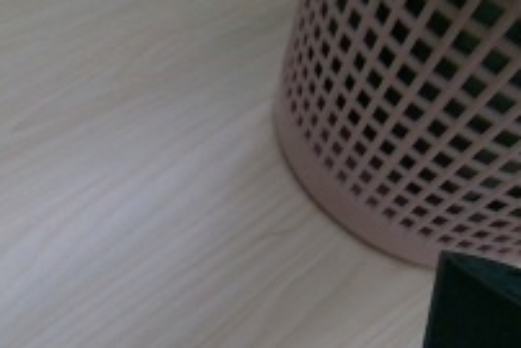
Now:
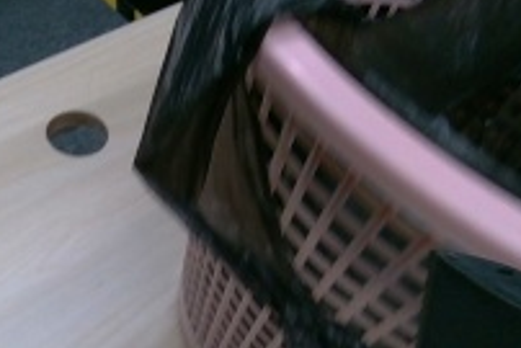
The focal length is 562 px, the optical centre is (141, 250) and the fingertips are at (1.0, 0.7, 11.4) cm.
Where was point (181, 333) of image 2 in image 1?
[278, 144]
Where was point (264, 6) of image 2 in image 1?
out of view
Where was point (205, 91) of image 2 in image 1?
out of view
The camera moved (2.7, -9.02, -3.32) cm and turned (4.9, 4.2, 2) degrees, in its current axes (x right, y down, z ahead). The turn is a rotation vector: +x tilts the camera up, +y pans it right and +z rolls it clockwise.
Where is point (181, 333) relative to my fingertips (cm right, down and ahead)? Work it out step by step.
Match in image 1: (278, 144)
Lens distortion: small
Without the rotation = (278, 144) rotated by (-4.9, -4.2, -2) degrees = (231, 190)
Shift in y = 190 - 333 = -143 px
Pixels from centre = 190 - 250 = -60 px
Depth = (focal length × move down - pixels from centre × move ahead) / shift = (562 × (-9.02) - (-60) × (-3.32)) / (-143) = (-5069.24 - 199.2) / (-143) = -5268.44 / (-143) = 36.8 cm
Right of the camera = (x - centre x) × depth / focal length = (181 - 141) × 36.8 / 562 = 2.6 cm
Down from the camera = (y - centre y) × depth / focal length = (333 - 250) × 36.8 / 562 = 5.4 cm
Offset = (right, down, depth) - fingertips = (2.6, 5.4, 36.8) - (1.0, 0.7, 11.4) = (1.6, 4.7, 25.4) cm
Is that point where the fingertips would close? no
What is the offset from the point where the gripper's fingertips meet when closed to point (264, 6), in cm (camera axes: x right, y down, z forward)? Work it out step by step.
Match in image 1: out of view, so can't triangulate
Depth ≈ 15.0 cm
Right of the camera = (x - centre x) × depth / focal length = (264 - 141) × 15.0 / 562 = 3.3 cm
Down from the camera = (y - centre y) × depth / focal length = (6 - 250) × 15.0 / 562 = -6.5 cm
Offset = (right, down, depth) - fingertips = (3.3, -6.5, 15.0) - (1.0, 0.7, 11.4) = (2.3, -7.2, 3.6) cm
Is that point where the fingertips would close? no
